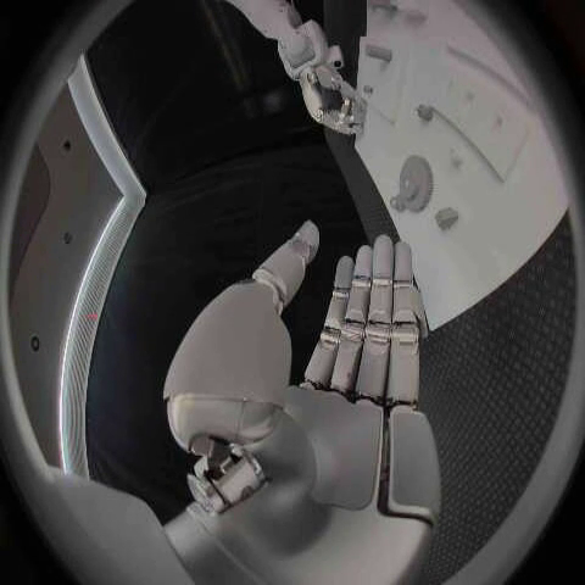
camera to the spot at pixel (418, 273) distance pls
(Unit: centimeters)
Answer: 20.4 cm.
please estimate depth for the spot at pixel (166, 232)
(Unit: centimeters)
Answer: 87.0 cm.
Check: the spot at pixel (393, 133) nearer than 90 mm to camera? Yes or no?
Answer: No.
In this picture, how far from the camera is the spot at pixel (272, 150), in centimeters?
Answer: 109.6 cm.
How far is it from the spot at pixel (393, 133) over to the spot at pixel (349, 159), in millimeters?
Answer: 168 mm.
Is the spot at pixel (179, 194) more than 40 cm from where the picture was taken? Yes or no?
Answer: Yes.
